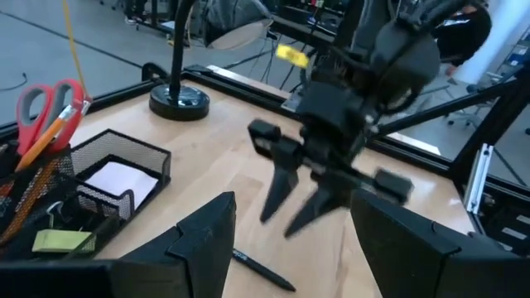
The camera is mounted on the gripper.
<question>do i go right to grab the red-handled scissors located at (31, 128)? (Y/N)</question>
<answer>N</answer>
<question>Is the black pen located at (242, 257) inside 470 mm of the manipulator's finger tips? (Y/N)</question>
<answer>Y</answer>
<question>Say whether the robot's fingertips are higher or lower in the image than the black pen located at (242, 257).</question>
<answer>The robot's fingertips are higher in the image.</answer>
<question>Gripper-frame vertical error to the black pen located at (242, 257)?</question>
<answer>Shift 0.168 m down.</answer>
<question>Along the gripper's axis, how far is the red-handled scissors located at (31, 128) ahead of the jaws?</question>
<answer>0.151 m more.</answer>
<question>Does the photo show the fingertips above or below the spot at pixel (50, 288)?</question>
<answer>In the photo, the fingertips are above the spot at pixel (50, 288).</answer>
